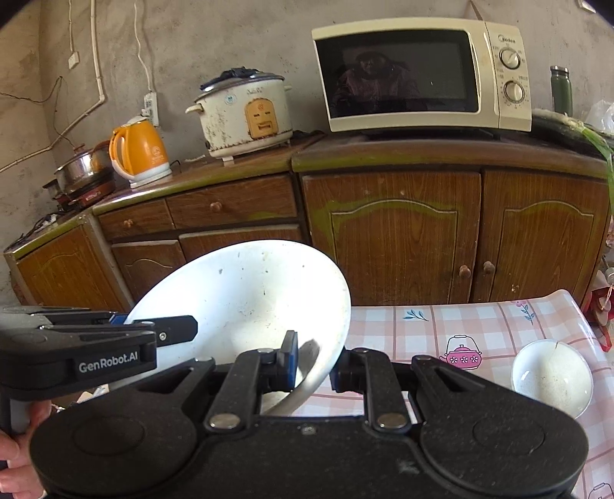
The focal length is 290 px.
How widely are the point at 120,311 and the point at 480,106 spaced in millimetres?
1331

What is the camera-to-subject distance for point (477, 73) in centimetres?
39.7

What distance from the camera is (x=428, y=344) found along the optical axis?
0.405m

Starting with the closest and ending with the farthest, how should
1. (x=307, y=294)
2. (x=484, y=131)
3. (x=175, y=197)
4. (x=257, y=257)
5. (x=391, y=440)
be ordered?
1. (x=391, y=440)
2. (x=307, y=294)
3. (x=257, y=257)
4. (x=484, y=131)
5. (x=175, y=197)

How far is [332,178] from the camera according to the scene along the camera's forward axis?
1.808ft

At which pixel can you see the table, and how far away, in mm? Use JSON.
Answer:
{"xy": [422, 330], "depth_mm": 430}

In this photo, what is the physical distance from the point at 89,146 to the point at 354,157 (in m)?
1.649

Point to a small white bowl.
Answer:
(553, 376)

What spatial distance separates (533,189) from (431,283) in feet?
1.043

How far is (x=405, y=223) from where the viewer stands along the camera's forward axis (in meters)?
0.557

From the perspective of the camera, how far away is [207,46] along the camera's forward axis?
0.832m

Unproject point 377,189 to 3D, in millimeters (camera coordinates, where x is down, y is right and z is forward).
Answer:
(-156, 135, 537)

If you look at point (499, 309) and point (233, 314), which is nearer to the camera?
point (233, 314)

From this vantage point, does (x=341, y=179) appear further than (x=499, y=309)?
Yes

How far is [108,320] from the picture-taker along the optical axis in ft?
0.525

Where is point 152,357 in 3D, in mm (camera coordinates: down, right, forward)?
(44, -79, 125)

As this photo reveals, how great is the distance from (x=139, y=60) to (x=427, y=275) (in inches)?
58.70

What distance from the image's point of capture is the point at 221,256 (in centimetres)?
19.3

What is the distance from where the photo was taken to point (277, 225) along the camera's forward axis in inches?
26.21
